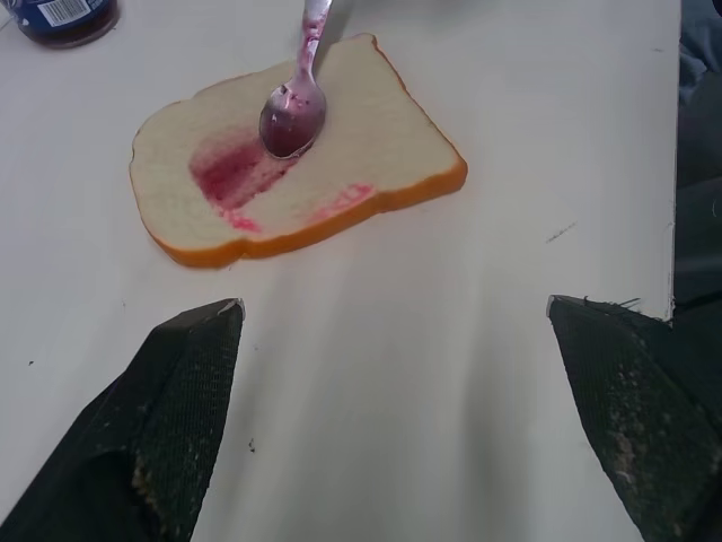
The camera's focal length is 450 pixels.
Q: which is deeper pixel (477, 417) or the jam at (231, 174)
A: the jam at (231, 174)
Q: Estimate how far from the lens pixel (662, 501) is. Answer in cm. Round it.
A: approx. 7 cm
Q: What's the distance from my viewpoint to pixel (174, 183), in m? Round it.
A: approx. 0.20 m
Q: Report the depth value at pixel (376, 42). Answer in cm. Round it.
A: approx. 23 cm
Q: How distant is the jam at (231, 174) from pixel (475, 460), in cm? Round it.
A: approx. 15 cm
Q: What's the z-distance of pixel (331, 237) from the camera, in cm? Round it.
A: approx. 19 cm
